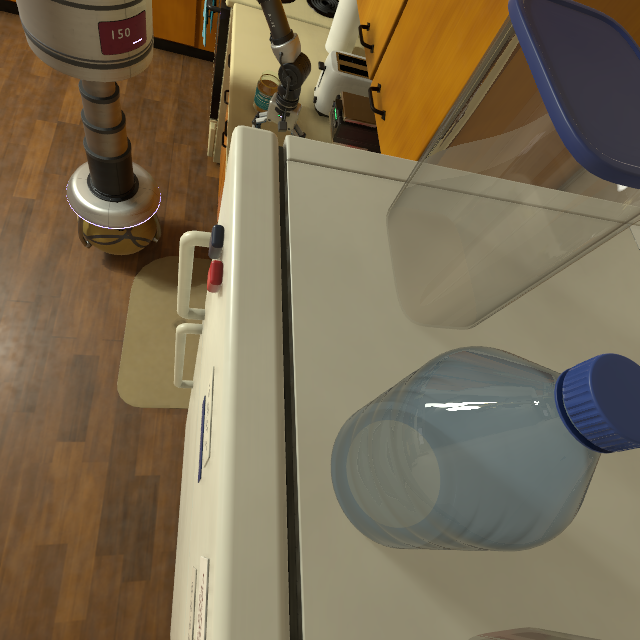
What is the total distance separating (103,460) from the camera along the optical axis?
1.743 meters

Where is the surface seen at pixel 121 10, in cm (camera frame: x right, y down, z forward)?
(-50.8, -79.2, 113.1)

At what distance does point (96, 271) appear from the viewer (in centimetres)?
207.1

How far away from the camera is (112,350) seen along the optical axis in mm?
1936

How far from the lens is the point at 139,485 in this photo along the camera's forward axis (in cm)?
174.2

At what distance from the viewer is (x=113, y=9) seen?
3.657ft

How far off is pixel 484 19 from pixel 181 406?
5.645 feet

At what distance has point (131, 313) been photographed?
2028 millimetres

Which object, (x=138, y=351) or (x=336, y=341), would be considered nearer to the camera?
(x=336, y=341)

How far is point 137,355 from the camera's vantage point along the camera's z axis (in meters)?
1.954

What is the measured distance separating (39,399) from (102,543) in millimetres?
615

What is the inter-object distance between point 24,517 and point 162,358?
0.755 meters

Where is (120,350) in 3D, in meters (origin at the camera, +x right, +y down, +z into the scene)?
(-0.879, 0.134, 1.946)

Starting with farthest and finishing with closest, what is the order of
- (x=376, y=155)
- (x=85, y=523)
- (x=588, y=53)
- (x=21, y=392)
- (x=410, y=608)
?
(x=21, y=392)
(x=85, y=523)
(x=376, y=155)
(x=410, y=608)
(x=588, y=53)

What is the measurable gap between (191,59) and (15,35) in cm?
97.6

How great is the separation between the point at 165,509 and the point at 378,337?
161.4 cm

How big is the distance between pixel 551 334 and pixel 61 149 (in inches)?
101.08

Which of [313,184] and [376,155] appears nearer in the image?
[313,184]

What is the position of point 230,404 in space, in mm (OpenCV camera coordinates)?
(-76, 72, 376)

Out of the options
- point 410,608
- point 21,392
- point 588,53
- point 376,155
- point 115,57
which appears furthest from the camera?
point 21,392

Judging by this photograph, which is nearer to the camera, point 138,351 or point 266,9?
point 266,9

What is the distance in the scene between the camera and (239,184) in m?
0.483

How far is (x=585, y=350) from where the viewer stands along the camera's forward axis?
1.754 ft
